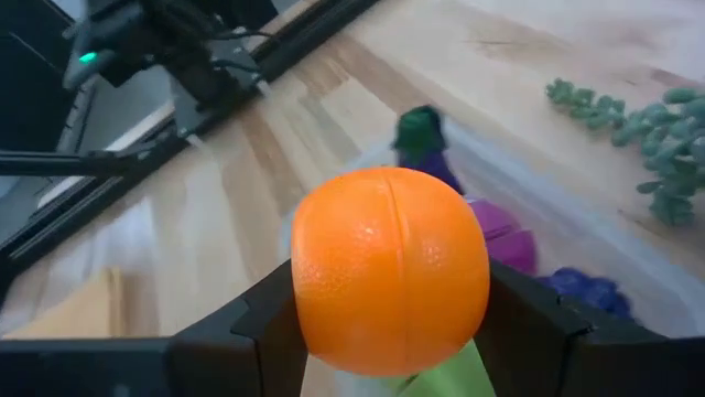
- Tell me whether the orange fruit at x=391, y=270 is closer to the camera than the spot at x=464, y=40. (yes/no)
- Yes
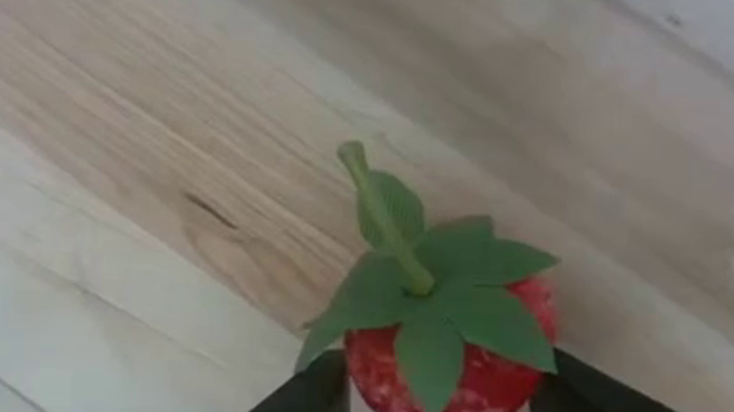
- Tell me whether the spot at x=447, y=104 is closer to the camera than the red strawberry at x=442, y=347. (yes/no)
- No
